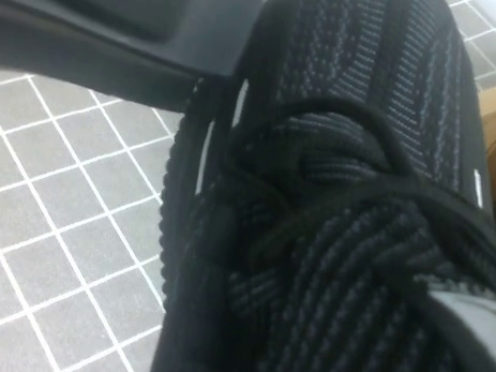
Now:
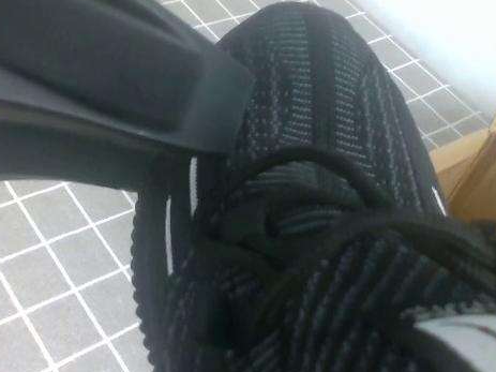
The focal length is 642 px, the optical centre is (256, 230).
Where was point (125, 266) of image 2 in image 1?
[159, 192]
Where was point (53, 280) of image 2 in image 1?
[86, 202]
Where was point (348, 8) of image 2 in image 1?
out of view
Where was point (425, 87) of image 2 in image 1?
[475, 29]
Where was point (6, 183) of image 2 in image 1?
[40, 99]
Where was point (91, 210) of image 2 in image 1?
[126, 134]
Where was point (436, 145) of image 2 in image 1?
[482, 90]
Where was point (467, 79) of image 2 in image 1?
out of view
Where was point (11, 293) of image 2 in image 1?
[45, 211]
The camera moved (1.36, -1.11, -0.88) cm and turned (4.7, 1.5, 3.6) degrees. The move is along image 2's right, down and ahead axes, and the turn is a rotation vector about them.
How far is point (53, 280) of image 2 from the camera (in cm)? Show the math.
Same point in image 1: (86, 202)
Lens distortion: small
Without the rotation = (86, 202) rotated by (-4.7, -1.5, -3.6) degrees = (68, 266)
Disparity in x = 68 - 53 = 15 px
Pixels from centre = 68 - 256 = -188 px
Depth = (focal length * move right - pixels from centre * move ahead) / disparity = (642 * 1.36 - (-188) * (-0.88)) / 15 = (873.12 - 165.44) / 15 = 707.68 / 15 = 47.2 cm
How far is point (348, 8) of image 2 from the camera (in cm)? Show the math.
Same point in image 1: out of view, so can't triangulate
Depth ≈ 80.9 cm
